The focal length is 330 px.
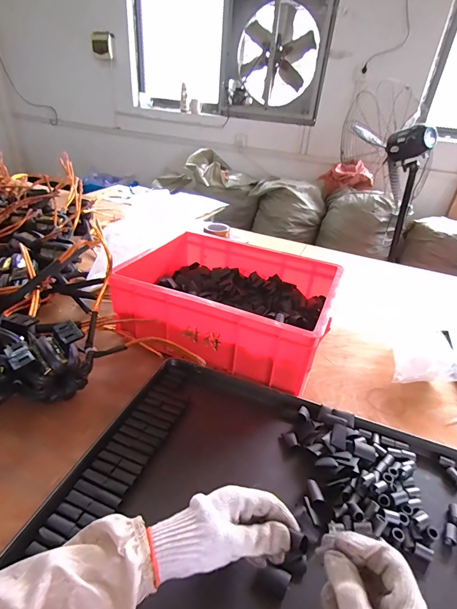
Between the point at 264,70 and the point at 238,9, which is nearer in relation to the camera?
the point at 238,9

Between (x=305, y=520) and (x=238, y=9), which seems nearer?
(x=305, y=520)

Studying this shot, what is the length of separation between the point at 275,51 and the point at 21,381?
2.607m

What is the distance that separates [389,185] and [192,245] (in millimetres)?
1385

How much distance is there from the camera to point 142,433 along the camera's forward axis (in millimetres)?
490

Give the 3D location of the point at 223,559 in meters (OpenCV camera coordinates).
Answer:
(-0.005, 0.240, 0.313)

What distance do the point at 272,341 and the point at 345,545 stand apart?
0.945 feet

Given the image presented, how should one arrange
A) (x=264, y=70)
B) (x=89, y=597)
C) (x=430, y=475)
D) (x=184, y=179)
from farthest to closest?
1. (x=184, y=179)
2. (x=264, y=70)
3. (x=430, y=475)
4. (x=89, y=597)

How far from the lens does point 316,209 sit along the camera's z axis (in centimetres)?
235.9

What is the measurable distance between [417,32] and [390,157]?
0.895m

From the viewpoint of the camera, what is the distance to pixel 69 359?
50.8 cm

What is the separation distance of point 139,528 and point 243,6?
2.801m

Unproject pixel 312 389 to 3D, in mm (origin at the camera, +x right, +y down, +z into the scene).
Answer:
(152, 154, 605)

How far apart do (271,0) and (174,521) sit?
111.14 inches

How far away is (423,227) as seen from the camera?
6.853 ft

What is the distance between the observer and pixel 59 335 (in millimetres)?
512

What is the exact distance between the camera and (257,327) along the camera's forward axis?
0.531 meters

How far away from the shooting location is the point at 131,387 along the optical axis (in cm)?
59.1

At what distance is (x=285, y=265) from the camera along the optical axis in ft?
2.479

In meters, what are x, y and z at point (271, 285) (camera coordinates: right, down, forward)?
(0.095, -0.043, 0.743)

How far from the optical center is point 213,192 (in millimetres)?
2459

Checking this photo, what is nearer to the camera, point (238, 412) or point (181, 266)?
point (238, 412)

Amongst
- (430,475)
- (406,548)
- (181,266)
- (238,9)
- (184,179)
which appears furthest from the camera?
(184,179)
